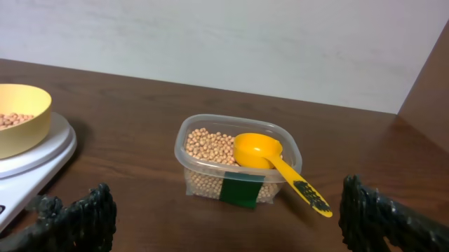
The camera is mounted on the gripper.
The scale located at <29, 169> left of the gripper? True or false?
true

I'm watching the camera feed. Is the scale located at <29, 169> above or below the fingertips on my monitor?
above

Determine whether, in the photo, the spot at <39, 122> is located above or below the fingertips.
above

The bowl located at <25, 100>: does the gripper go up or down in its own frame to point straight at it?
down

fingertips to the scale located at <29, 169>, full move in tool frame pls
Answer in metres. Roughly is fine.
0.23 left, 0.09 down, 0.14 forward

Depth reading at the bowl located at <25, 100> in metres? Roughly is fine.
0.31

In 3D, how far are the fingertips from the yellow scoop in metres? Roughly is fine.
0.22

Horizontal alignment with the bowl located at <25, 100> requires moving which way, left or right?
left

